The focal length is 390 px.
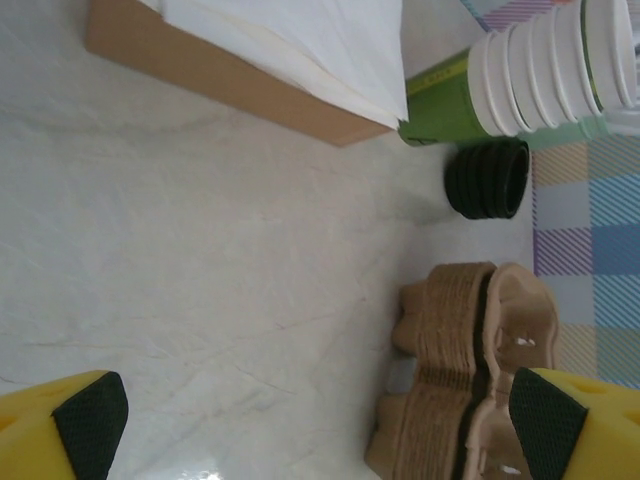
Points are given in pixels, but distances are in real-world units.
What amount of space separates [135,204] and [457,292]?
252 millimetres

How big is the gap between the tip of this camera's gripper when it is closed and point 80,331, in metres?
0.157

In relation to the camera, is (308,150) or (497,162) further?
(497,162)

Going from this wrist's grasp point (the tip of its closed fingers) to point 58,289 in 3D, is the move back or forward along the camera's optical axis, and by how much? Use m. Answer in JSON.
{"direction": "forward", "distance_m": 0.098}

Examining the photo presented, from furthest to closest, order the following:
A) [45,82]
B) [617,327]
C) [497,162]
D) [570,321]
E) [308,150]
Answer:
[570,321] → [617,327] → [497,162] → [308,150] → [45,82]

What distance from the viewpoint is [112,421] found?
0.287 feet

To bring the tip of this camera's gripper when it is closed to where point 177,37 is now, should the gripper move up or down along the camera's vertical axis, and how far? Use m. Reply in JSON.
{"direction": "up", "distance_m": 0.134}

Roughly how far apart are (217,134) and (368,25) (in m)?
0.134

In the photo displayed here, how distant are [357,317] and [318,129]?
163 mm

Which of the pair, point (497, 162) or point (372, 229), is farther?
point (497, 162)

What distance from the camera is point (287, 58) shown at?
0.221 meters

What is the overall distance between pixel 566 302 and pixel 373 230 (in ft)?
1.798

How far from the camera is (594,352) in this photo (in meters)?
0.674

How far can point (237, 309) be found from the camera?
0.857ft

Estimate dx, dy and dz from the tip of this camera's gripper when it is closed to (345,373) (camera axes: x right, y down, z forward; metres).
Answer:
(0.026, 0.076, 0.238)

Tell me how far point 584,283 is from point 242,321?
27.21 inches

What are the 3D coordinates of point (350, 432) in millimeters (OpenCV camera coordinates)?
(31, 162, 330)

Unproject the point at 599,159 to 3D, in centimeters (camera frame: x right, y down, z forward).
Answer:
(52.3, -15.0, 71.3)

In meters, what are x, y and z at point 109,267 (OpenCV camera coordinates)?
(-0.109, 0.014, 0.207)

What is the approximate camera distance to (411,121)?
0.362 m

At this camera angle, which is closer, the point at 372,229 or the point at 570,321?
the point at 372,229

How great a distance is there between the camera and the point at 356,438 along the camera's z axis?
336 millimetres

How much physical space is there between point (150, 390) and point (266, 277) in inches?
4.03

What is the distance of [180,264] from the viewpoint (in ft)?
0.771

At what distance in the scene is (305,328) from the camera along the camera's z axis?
30.3cm

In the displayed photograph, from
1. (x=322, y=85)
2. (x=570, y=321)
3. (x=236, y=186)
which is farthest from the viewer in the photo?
(x=570, y=321)

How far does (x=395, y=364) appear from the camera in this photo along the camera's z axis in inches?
15.07
